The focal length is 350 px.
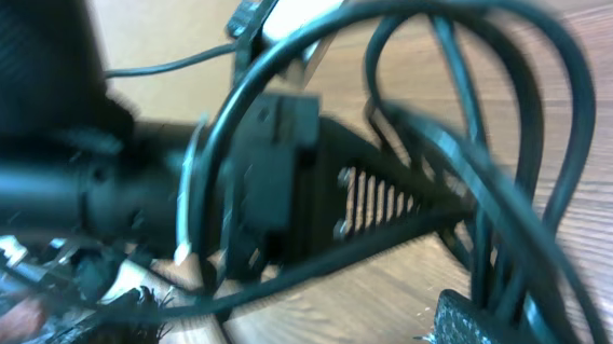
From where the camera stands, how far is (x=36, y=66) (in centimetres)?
9.9

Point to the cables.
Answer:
(476, 147)

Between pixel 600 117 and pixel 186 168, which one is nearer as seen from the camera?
pixel 186 168

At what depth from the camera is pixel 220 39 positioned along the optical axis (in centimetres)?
91.0

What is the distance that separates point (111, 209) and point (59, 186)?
0.019 meters

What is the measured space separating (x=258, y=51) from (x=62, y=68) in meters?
0.073

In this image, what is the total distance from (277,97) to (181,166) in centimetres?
4.7

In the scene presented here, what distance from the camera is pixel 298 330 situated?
47.7 cm

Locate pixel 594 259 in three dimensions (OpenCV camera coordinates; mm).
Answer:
(257, 78, 313)

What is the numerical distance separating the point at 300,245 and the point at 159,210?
0.054 metres

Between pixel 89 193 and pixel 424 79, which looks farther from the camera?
pixel 424 79

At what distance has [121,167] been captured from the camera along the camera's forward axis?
12.9 centimetres

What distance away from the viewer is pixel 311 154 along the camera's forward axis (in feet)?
0.401

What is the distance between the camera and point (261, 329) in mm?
520

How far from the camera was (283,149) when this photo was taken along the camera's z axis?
0.371 feet

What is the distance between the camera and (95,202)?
0.414ft

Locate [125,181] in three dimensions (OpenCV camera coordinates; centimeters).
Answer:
(-6.7, 0.4, 12.8)

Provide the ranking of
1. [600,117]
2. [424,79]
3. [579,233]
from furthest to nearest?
[424,79] > [600,117] > [579,233]
